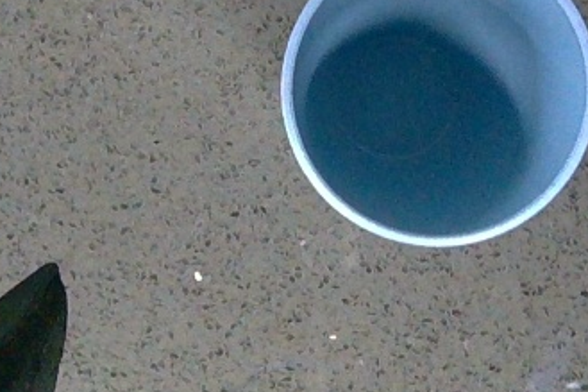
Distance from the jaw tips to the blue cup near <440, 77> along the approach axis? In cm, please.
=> ~18 cm
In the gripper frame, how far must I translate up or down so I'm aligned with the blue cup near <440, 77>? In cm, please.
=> down: 5 cm
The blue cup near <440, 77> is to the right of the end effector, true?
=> yes
